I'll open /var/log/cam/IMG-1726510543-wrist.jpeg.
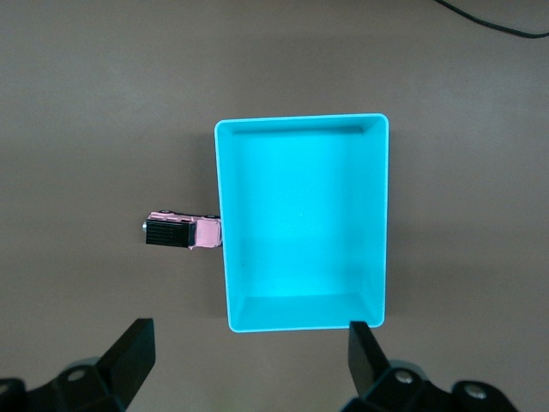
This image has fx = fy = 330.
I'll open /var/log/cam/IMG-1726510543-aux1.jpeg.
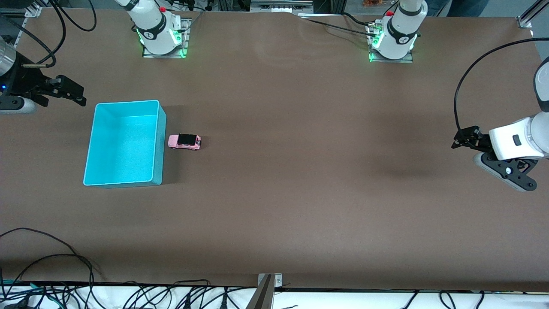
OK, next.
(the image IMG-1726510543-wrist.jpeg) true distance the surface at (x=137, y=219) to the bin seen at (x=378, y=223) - 40.4 cm
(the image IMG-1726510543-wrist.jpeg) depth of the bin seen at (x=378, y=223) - 49.5 cm
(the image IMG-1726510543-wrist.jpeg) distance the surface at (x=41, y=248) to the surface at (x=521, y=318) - 88.0 cm
